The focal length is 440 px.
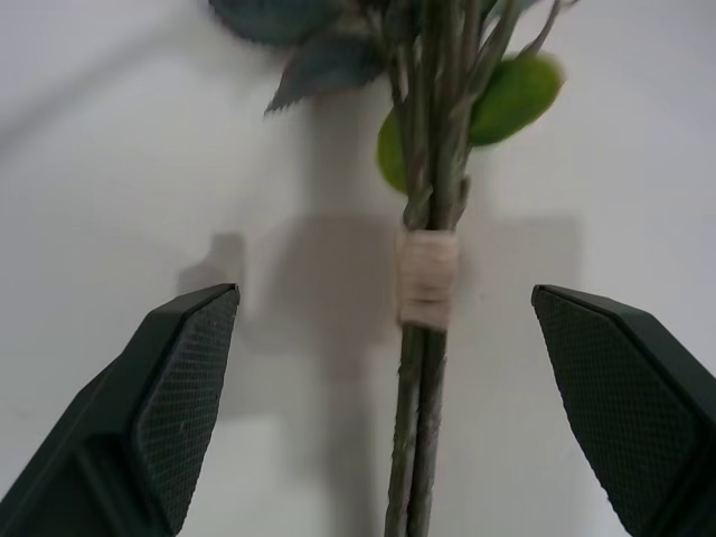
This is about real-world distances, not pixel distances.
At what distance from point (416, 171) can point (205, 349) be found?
0.055 m

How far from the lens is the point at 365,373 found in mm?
112

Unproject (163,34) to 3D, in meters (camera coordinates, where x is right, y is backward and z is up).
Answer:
(-0.047, -0.107, 0.058)

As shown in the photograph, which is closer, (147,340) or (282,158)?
(147,340)

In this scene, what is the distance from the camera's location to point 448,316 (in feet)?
0.306

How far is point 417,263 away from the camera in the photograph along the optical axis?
0.092 m

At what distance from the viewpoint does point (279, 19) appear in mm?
104

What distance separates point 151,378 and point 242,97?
7.6 centimetres

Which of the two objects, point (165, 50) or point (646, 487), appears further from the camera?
point (165, 50)

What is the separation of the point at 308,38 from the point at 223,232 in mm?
51

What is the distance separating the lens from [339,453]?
4.35 inches

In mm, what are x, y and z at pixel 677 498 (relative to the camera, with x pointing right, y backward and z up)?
(44, -60, -32)

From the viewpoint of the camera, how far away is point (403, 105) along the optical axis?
9.6 cm

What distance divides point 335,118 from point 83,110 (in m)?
0.061

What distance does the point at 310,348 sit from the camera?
4.39 inches

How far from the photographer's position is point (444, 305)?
93mm

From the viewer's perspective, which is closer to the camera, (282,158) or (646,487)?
(646,487)

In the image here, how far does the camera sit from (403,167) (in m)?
0.098

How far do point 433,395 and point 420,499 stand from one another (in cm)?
2.3

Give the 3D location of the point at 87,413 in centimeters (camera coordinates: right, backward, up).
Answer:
(-3.6, -5.9, -2.0)
